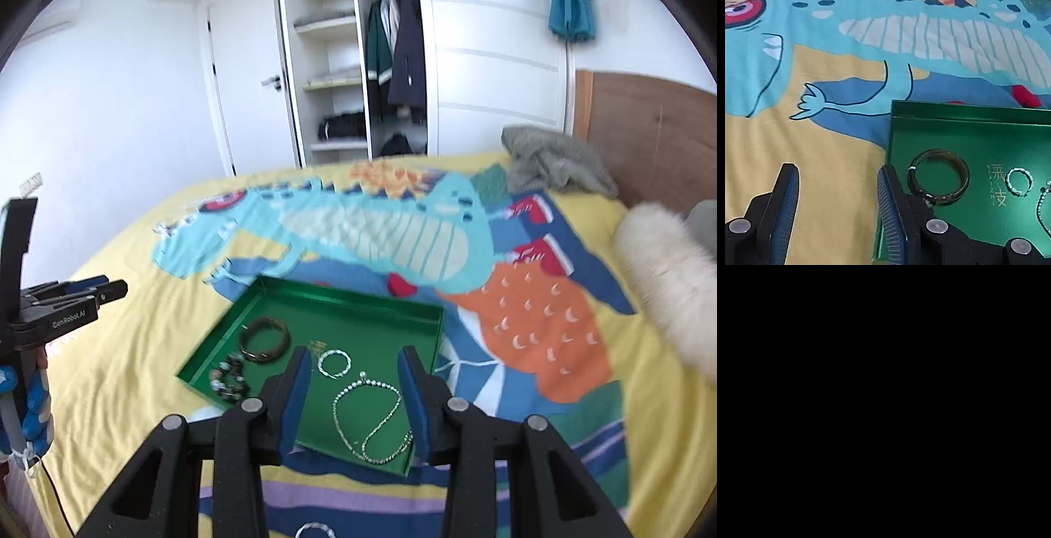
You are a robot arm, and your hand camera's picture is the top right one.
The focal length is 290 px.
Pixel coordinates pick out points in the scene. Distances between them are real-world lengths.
Please determine how far apart pixel (x=971, y=29) and pixel (x=958, y=156) are.
33.9 cm
Looking at this photo, would you say pixel (x=971, y=29) is nearer to the camera than pixel (x=780, y=151)?
no
Which is nearer to us in this shot, pixel (x=777, y=84) or pixel (x=1026, y=247)?
pixel (x=1026, y=247)
Which would the camera see as farther away: pixel (x=1023, y=89) or pixel (x=958, y=156)?
pixel (x=1023, y=89)
